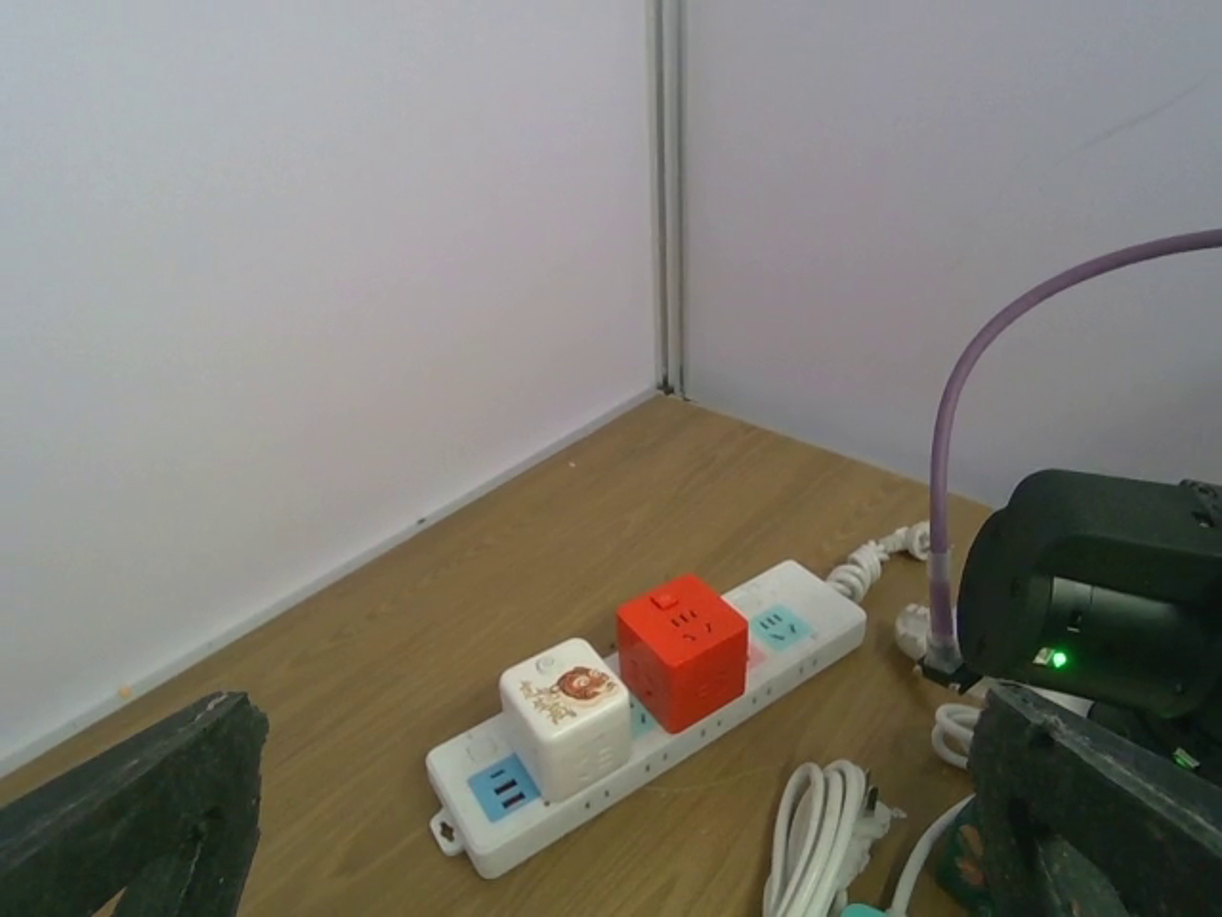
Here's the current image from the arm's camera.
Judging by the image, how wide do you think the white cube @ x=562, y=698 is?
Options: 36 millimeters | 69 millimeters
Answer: 69 millimeters
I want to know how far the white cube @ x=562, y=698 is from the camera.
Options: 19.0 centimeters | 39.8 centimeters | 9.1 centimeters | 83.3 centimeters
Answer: 39.8 centimeters
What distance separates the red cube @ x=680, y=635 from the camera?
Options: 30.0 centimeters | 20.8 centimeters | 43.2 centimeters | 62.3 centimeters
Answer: 43.2 centimeters
